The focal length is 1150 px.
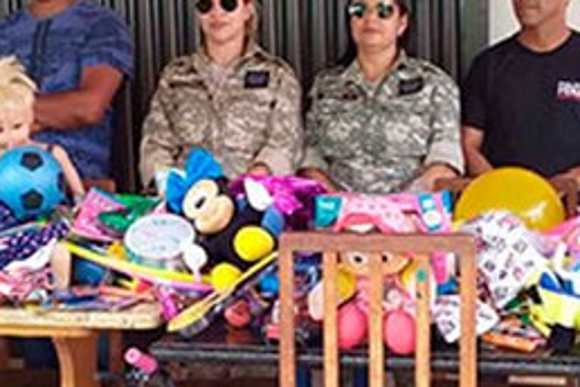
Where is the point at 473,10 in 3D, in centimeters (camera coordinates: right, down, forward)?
(75, -75, 471)

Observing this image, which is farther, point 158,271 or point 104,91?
point 104,91

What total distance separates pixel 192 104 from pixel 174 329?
1.30 meters

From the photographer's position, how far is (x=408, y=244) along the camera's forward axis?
72.8 inches

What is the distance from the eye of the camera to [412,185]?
320 cm

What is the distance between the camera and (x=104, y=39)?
140 inches

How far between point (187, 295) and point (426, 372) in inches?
23.5

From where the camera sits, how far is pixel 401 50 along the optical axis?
336 centimetres

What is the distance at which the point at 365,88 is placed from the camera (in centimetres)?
330

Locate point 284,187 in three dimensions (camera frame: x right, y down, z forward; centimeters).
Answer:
(-1, -1, 230)

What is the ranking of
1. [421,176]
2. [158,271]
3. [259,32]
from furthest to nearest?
1. [259,32]
2. [421,176]
3. [158,271]

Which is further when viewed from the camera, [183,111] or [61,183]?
[183,111]

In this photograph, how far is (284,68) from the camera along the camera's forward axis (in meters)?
3.37

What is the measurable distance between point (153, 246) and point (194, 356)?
0.32m

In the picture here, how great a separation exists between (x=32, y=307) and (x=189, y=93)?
3.73ft

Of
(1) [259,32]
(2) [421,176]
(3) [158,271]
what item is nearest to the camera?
(3) [158,271]

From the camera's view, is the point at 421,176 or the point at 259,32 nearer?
the point at 421,176

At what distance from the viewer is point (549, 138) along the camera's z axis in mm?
3333

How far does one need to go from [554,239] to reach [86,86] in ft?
5.80

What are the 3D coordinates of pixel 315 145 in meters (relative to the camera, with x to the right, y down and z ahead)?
(0.08, -0.14, 3.37)

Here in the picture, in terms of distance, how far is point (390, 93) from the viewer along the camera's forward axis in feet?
10.7

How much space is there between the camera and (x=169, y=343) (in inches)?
84.4

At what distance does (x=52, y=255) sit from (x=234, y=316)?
476 millimetres
